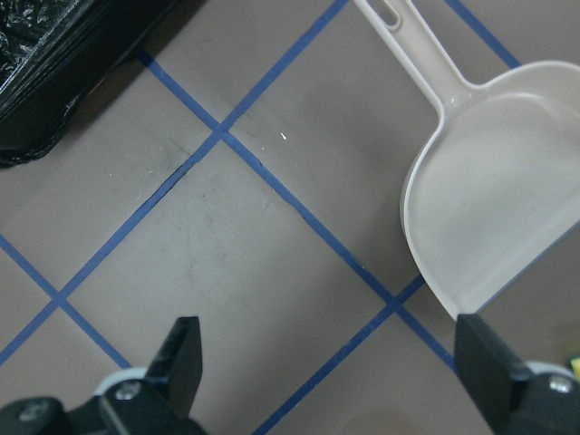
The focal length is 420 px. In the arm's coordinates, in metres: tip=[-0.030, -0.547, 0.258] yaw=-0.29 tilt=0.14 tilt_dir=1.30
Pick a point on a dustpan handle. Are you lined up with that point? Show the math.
Dustpan handle: at (408, 35)
Where the gripper would land: (316, 239)
Error right in the picture ≈ 0.070 m
Error up in the picture ≈ 0.164 m
Picture right, in the arm's axes = (cos(yaw), sin(yaw)) = (cos(-0.29), sin(-0.29)) = (0.958, -0.286)
Picture up, in the arm's axes = (-sin(yaw), cos(yaw)) = (0.286, 0.958)
Move = error right * picture right + error up * picture up = 0.070 * (0.958, -0.286) + 0.164 * (0.286, 0.958) = (0.114, 0.137) m
Target = tip + move = (-0.030, -0.547) + (0.114, 0.137) = (0.084, -0.410) m
Length of the move = sqrt(0.114^2 + 0.137^2) = 0.178 m
Lined up (within 0.02 m)? 0.178 >= 0.02, so no
